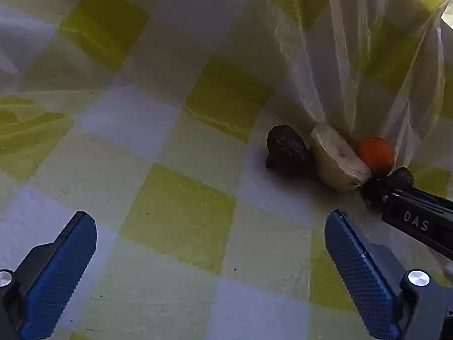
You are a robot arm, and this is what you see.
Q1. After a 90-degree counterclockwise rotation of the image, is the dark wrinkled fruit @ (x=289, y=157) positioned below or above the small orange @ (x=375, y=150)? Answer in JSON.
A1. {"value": "below"}

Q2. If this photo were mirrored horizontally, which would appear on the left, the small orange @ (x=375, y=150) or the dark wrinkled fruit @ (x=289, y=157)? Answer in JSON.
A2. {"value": "the small orange"}

